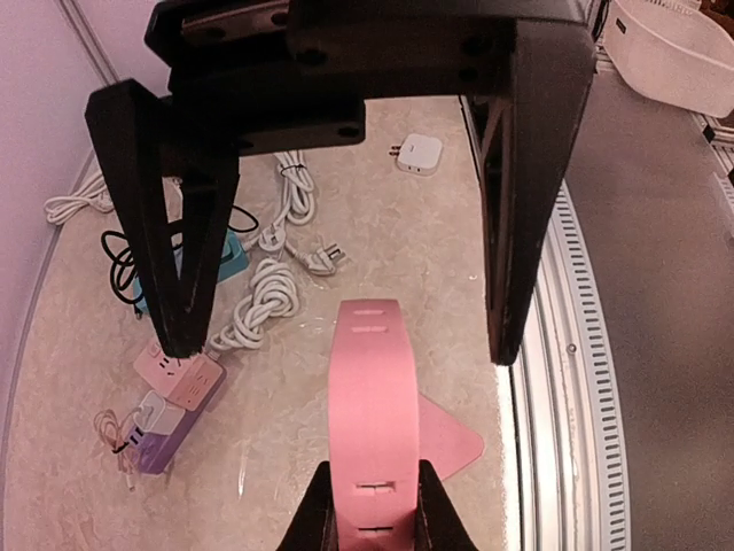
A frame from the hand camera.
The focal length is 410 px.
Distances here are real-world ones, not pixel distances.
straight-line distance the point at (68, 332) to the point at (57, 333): 0.025 metres
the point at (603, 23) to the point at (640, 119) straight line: 0.216 metres
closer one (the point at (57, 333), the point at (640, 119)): the point at (57, 333)
